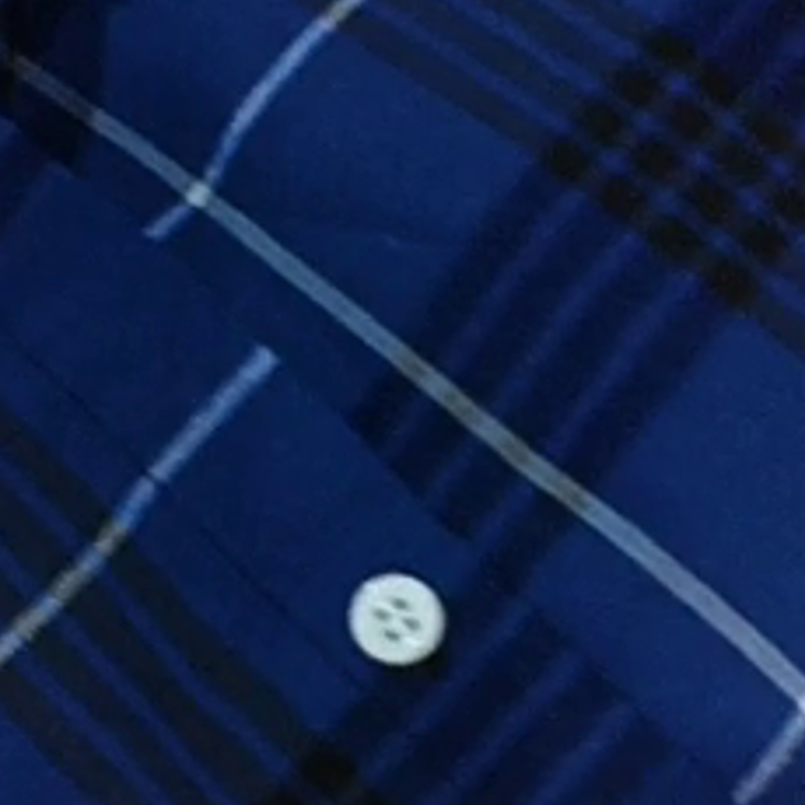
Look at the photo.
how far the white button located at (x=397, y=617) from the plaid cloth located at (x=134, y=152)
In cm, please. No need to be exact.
9 centimeters

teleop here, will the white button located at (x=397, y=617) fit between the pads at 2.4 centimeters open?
Yes

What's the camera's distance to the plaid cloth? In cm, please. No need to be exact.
20 centimeters

